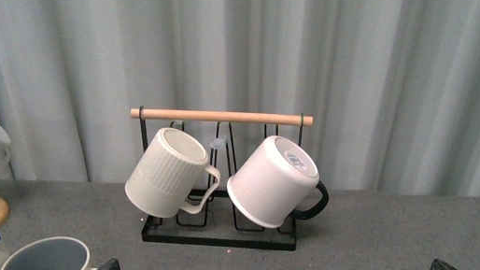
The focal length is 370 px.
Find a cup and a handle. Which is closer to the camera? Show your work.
Cup: at (175, 161), depth ~ 45.6 cm
Handle: at (191, 208), depth ~ 52.4 cm
Comparison: 45.6 < 52.4
Answer: cup
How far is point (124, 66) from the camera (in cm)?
58.5
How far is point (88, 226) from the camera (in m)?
0.581
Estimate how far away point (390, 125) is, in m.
0.669
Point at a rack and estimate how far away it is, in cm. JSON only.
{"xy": [220, 226], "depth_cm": 57.8}
